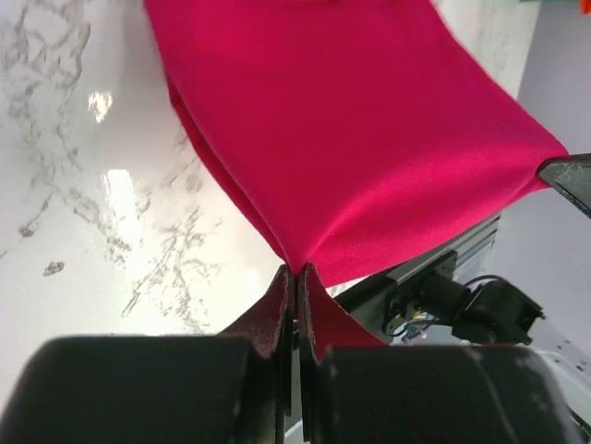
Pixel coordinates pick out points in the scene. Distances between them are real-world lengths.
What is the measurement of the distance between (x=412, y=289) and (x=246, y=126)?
1.347 ft

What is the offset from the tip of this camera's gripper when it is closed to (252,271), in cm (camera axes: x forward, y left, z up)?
(15.7, 3.9, -2.2)

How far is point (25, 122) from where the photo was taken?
0.169 meters

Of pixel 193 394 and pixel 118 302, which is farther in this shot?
pixel 118 302

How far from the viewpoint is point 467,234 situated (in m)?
0.642

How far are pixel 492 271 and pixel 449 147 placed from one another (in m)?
0.690

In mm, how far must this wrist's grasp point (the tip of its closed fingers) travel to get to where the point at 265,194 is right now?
39

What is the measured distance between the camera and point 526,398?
3.0cm

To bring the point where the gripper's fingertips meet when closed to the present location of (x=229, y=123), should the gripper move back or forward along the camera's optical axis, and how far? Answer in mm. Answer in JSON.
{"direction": "forward", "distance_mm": 43}

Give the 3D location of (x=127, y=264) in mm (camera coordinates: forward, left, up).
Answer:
(227, 109, -26)

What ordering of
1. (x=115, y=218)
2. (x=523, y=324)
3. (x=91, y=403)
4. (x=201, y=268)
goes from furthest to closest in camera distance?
(x=523, y=324) > (x=201, y=268) > (x=115, y=218) > (x=91, y=403)

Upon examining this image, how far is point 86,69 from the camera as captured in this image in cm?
17.9

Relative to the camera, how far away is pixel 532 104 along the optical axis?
24.99 inches

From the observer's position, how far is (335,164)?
189 millimetres

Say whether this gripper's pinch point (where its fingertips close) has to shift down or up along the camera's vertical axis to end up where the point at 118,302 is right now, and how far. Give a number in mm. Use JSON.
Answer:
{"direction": "down", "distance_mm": 32}

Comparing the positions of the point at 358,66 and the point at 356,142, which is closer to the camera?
the point at 356,142

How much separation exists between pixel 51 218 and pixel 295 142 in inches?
5.31

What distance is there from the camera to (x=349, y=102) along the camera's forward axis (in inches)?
8.59

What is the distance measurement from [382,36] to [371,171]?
0.437 ft

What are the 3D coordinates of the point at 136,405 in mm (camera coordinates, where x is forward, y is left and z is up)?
(30, 14, -15)

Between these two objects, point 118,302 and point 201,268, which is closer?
point 118,302

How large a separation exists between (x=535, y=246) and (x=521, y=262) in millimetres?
46

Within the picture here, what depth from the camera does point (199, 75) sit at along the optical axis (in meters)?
0.199

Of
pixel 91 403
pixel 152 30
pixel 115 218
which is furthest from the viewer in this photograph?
pixel 115 218

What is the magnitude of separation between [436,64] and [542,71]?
19.05 inches

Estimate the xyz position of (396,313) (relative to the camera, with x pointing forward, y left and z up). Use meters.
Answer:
(0.515, -0.137, -0.128)

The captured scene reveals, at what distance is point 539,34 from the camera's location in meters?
0.594
